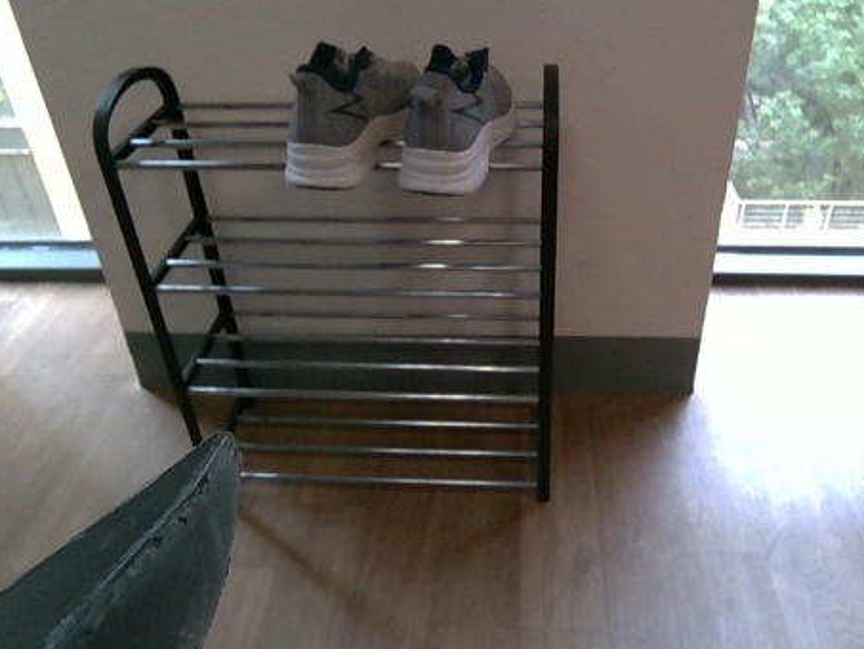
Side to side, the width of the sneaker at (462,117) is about 11.3 centimeters.
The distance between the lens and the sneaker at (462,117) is 76.7 centimeters.
